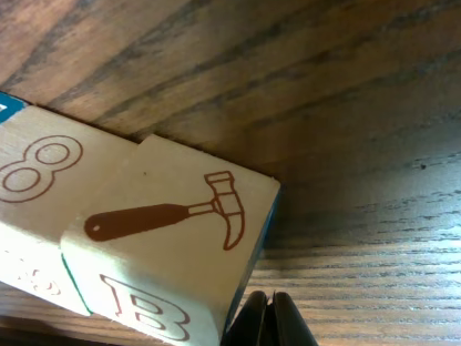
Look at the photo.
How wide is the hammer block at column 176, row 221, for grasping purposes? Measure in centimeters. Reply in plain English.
About 3 centimeters.
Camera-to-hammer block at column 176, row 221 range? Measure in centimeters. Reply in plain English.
It's roughly 7 centimeters from the lens.
